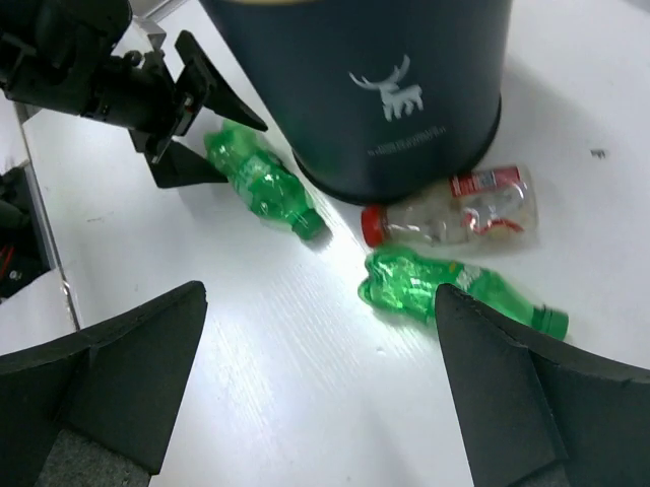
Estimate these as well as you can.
The point at column 276, row 350 — depth, in cm? No need to be exact.
Answer:
roughly 39 centimeters
Determine whether the point at column 386, row 49 is located at a distance greater than 11 centimeters from the camera. True or false?
Answer:
true
How much further from the camera does the point at column 380, row 358 appear to be than the point at column 459, row 309, in cm? No need to be exact.
Answer:
roughly 24 centimeters
the camera and the point at column 255, row 171 more than 20 centimeters apart? True or false?
Answer:
true
Depth reading at the point at column 576, row 176, in cm? No need to be exact.
Answer:
roughly 37 centimeters
What's the distance to the point at column 222, row 373 from the camera position, in cm? No need to be exact.
Answer:
roughly 39 centimeters
What is the true 3D distance from the point at column 255, row 171 to the point at column 576, row 176, in cm? No need to be exact.
Answer:
roughly 31 centimeters
